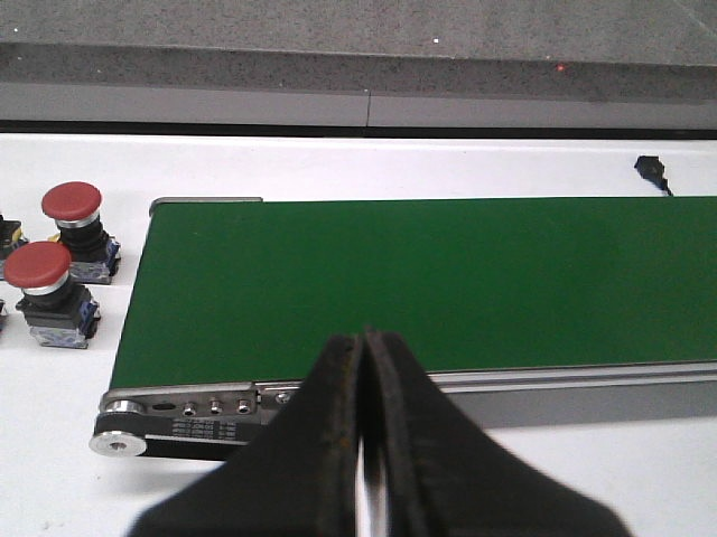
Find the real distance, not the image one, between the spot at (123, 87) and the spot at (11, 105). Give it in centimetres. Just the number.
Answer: 11.4
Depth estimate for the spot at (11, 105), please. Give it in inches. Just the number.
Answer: 21.3
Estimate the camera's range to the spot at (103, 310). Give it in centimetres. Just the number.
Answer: 40.9
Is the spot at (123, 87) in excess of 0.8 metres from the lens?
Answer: nope
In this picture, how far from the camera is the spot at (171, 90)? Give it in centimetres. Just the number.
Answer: 53.7
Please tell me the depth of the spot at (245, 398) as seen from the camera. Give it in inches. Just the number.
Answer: 11.8
